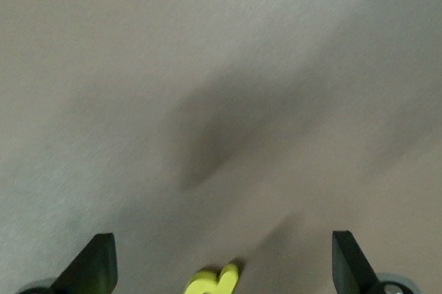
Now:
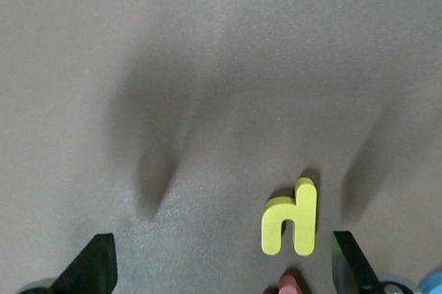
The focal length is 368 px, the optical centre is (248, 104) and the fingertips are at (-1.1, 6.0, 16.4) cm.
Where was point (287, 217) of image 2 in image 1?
[207, 291]
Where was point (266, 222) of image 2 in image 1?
[190, 290]
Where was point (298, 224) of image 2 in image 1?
out of view
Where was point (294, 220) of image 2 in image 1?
out of view
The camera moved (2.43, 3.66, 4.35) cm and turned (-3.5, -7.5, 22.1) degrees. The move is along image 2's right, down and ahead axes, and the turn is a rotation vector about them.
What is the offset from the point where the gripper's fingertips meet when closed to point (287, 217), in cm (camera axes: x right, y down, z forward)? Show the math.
Match in image 1: (207, 291)
Lens distortion: small
With the camera's turn undone = (207, 291) rotated by (3.5, 7.5, -22.1) degrees = (322, 258)
Parallax in y = 258 - 217 = 41 px
Pixels from centre = 258 - 104 = 154 px
Depth = (focal length * move down - pixels from centre * move ahead) / parallax = (368 * 3.66 - 154 * 4.35) / 41 = (1346.88 - 669.9) / 41 = 676.98 / 41 = 16.5 cm
Right of the camera = (x - centre x) * depth / focal length = (287 - 248) * 16.5 / 368 = 1.7 cm
Down from the camera = (y - centre y) * depth / focal length = (217 - 104) * 16.5 / 368 = 5.1 cm
From the fingertips = (right, down, depth) - fingertips = (1.7, 5.1, 16.5) - (-1.1, 6.0, 16.4) = (2.8, -0.9, 0.1) cm
Between the fingers? maybe
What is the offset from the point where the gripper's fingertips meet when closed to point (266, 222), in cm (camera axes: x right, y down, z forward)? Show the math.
Match in image 1: (190, 290)
Lens distortion: small
With the camera's turn undone = (190, 290) rotated by (3.5, 7.5, -22.1) degrees = (306, 262)
Parallax in x = 306 - 266 = 40 px
Pixels from centre = 306 - 248 = 58 px
Depth = (focal length * move right - pixels from centre * move ahead) / parallax = (368 * 2.43 - 58 * 4.35) / 40 = (894.24 - 252.3) / 40 = 641.94 / 40 = 16.0 cm
Right of the camera = (x - centre x) * depth / focal length = (266 - 248) * 16.0 / 368 = 0.8 cm
Down from the camera = (y - centre y) * depth / focal length = (222 - 104) * 16.0 / 368 = 5.1 cm
From the fingertips = (right, down, depth) - fingertips = (0.8, 5.1, 16.0) - (-1.1, 6.0, 16.4) = (1.9, -0.9, -0.4) cm
Between the fingers? yes
